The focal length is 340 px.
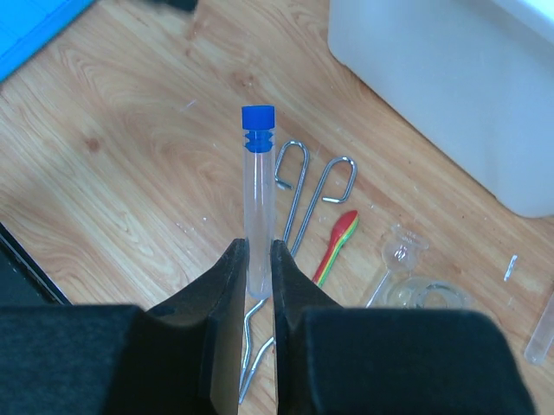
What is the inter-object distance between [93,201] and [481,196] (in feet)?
1.228

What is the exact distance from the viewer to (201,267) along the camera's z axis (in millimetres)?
309

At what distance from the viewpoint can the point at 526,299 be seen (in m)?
0.293

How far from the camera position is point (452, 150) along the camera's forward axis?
308mm

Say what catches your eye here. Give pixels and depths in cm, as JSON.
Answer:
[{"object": "blue-capped tube", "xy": [258, 194], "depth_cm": 13.3}]

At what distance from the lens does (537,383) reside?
0.907 feet

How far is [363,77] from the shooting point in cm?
33.7

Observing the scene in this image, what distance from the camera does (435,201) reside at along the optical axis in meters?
0.317

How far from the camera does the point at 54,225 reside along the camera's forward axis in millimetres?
324

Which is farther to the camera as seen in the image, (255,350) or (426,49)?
(255,350)

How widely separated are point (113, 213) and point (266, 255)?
0.785 ft

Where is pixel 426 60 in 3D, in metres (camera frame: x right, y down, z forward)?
(0.115, -0.110, 0.253)

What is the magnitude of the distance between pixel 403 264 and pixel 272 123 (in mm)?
228

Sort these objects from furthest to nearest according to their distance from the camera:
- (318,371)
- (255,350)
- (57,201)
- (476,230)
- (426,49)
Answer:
1. (57,201)
2. (476,230)
3. (255,350)
4. (426,49)
5. (318,371)

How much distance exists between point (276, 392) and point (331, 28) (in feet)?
1.109

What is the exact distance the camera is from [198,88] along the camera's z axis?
1.168 feet

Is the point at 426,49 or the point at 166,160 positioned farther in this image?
the point at 166,160

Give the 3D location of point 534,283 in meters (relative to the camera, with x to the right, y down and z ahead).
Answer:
(0.231, 0.069, 0.296)
